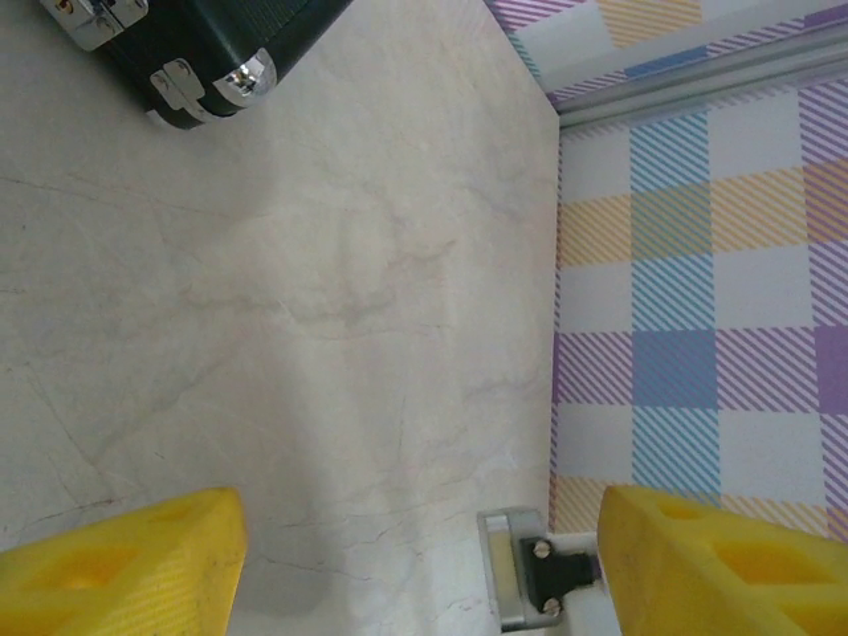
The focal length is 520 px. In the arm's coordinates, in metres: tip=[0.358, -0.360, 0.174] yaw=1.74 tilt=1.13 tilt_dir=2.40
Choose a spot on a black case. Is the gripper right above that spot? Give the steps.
Black case: pixel (200, 39)
Spot straight below the gripper: (26, 460)
Error right in the picture ≈ 0.011 m
Error up in the picture ≈ 0.133 m
Picture right, in the arm's axes = (cos(yaw), sin(yaw)) = (cos(1.74), sin(1.74)) = (-0.168, 0.986)
Picture up, in the arm's axes = (-sin(yaw), cos(yaw)) = (-0.986, -0.168)
Move = error right * picture right + error up * picture up = 0.011 * (-0.168, 0.986) + 0.133 * (-0.986, -0.168) = (-0.133, -0.011) m
Goal = tip + move = (0.358, -0.360) + (-0.133, -0.011) = (0.225, -0.371) m
Distance to move = sqrt((-0.133)^2 + (-0.011)^2) = 0.133 m
Lined up (within 0.02 m)? 0.133 >= 0.02, so no
